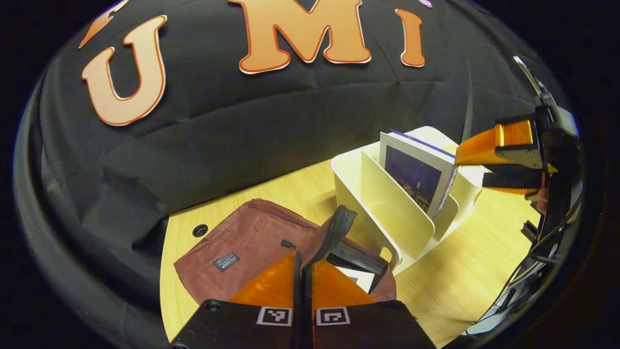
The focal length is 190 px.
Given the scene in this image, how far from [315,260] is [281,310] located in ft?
0.188

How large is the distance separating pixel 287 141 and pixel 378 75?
0.403 m

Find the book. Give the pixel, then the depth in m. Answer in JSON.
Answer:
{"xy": [419, 170], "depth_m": 0.320}

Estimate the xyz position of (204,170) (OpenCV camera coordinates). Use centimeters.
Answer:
(-31.4, -1.5, 51.0)

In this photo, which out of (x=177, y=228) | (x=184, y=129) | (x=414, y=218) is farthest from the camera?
(x=177, y=228)

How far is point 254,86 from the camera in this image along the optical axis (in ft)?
1.370

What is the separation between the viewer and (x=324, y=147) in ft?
2.084

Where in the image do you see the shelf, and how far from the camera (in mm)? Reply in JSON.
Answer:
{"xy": [380, 212], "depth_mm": 439}

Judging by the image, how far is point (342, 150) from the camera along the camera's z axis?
2.217 ft

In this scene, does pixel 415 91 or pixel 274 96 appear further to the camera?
pixel 415 91

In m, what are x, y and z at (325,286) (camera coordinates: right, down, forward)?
(0.010, 0.071, 0.089)

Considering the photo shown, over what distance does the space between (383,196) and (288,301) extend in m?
0.379

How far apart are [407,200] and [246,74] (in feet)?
1.565

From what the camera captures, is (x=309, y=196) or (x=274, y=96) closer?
(x=274, y=96)

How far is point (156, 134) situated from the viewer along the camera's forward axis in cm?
37.9

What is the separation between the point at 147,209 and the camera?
1.604ft

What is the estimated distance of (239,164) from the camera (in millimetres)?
550

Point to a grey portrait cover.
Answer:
(359, 277)

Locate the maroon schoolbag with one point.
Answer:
(249, 248)

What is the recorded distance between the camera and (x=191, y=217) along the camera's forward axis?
21.93 inches

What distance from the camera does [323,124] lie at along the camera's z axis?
0.576 m

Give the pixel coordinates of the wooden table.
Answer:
(451, 283)
